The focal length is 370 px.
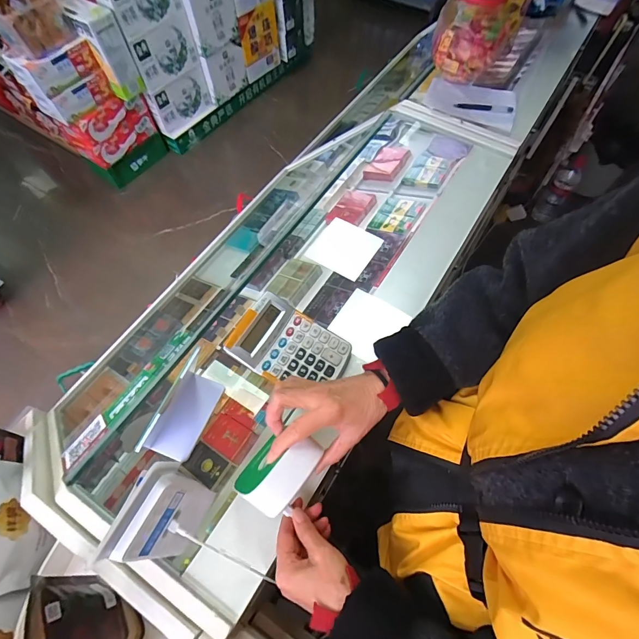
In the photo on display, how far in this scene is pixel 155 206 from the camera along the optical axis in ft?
5.787

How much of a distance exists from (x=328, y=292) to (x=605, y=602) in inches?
25.76

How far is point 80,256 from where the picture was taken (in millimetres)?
1620

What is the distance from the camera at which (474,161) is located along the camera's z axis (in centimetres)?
68.6

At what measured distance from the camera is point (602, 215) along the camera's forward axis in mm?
258

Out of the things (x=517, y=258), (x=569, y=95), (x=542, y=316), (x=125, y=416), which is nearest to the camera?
(x=542, y=316)

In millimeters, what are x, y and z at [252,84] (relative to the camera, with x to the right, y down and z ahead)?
(-351, -1244, 2022)

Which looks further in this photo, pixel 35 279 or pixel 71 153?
pixel 71 153

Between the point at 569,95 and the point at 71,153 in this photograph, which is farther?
the point at 71,153

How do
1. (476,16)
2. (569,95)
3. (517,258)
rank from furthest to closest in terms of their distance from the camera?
(569,95)
(476,16)
(517,258)

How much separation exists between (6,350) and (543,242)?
5.884ft

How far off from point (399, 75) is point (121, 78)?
1.117 m

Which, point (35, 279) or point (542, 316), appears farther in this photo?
point (35, 279)

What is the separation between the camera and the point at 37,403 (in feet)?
4.345

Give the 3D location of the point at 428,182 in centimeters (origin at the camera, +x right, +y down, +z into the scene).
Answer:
(26.3, -32.7, 88.7)

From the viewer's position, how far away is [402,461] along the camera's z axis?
43.3cm

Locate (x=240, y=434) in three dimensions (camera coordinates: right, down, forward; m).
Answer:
(-0.134, 0.197, 0.624)

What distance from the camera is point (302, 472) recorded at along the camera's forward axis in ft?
1.273

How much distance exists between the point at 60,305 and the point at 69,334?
0.472 feet

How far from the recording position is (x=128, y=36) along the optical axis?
4.830 ft

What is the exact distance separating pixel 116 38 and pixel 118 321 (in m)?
1.058

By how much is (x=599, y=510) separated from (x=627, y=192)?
209mm

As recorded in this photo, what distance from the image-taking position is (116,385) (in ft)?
2.627
